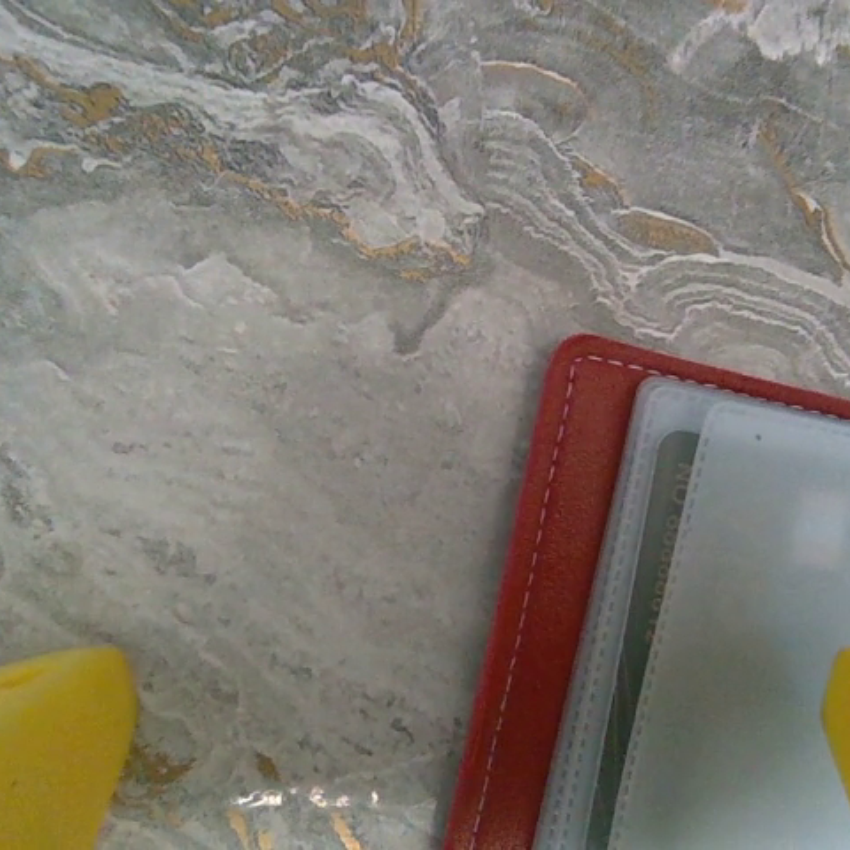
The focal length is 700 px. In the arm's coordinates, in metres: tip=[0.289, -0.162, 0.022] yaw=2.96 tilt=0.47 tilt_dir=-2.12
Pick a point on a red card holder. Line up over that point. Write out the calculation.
Red card holder: pixel (594, 376)
Going straight down, the gripper lands at: (466, 664)
Gap right in the image ≈ 0.019 m
Gap up in the image ≈ 0.042 m
Image right, in the arm's axes = (cos(yaw), sin(yaw)) = (cos(2.96), sin(2.96)) = (-0.984, 0.181)
Image up, in the arm's axes = (-sin(yaw), cos(yaw)) = (-0.181, -0.984)
Move = gap right × image right + gap up × image up = 0.019 × (-0.984, 0.181) + 0.042 × (-0.181, -0.984) = (-0.026, -0.038) m
New position = tip + move = (0.289, -0.162) + (-0.026, -0.038) = (0.263, -0.200) m
Distance to move = √((-0.026)² + (-0.038)²) = 0.046 m
Lined up before the move (within 0.02 m)? 0.046 ≥ 0.02, so no
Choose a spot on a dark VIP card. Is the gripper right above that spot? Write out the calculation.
Dark VIP card: pixel (677, 447)
Going straight down, the gripper lands at: (466, 664)
Gap right in the image ≈ 0.032 m
Gap up in the image ≈ 0.031 m
Image right, in the arm's axes = (cos(yaw), sin(yaw)) = (cos(2.96), sin(2.96)) = (-0.984, 0.181)
Image up, in the arm's axes = (-sin(yaw), cos(yaw)) = (-0.181, -0.984)
Move = gap right × image right + gap up × image up = 0.032 × (-0.984, 0.181) + 0.031 × (-0.181, -0.984) = (-0.037, -0.025) m
New position = tip + move = (0.289, -0.162) + (-0.037, -0.025) = (0.252, -0.187) m
Distance to move = √((-0.037)² + (-0.025)²) = 0.045 m
Lined up (within 0.02 m)? 0.045 ≥ 0.02, so no
